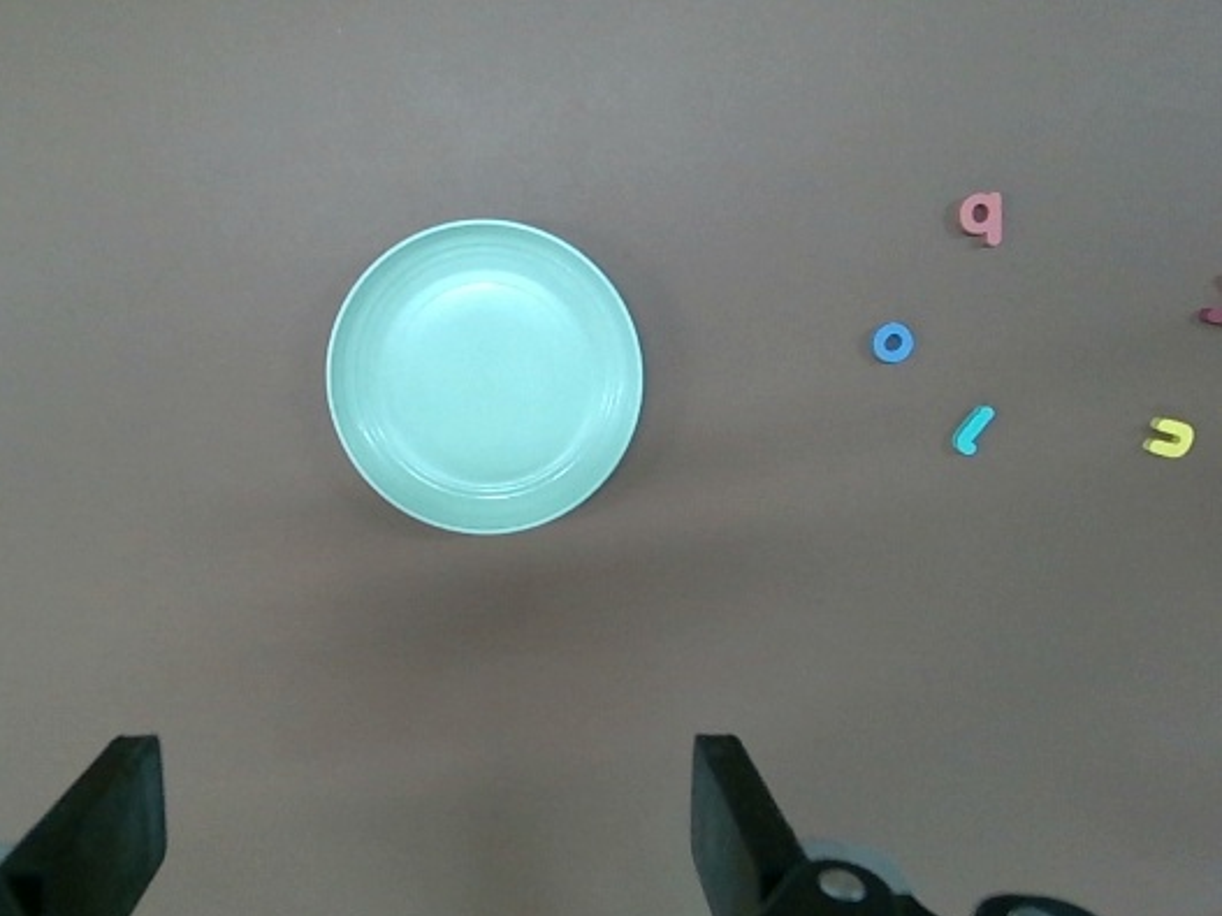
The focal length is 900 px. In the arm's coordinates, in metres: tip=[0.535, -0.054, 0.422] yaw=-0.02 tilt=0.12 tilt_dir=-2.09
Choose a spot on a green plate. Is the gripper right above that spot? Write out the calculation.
Green plate: at (483, 365)
Going straight down, the gripper lands at: (508, 384)
Offset right in the picture ≈ -0.016 m
Offset up in the picture ≈ 0.014 m
Picture right, in the arm's axes = (cos(yaw), sin(yaw)) = (cos(-0.02), sin(-0.02)) = (1.000, -0.020)
Picture up, in the arm's axes = (-sin(yaw), cos(yaw)) = (0.020, 1.000)
Move = offset right × picture right + offset up × picture up = -0.016 × (1.000, -0.020) + 0.014 × (0.020, 1.000) = (-0.016, 0.014) m
Target = tip + move = (0.535, -0.054) + (-0.016, 0.014) = (0.519, -0.040) m
Distance to move = √((-0.016)² + 0.014²) = 0.021 m
Lined up (within 0.02 m)? 0.021 ≥ 0.02, so no
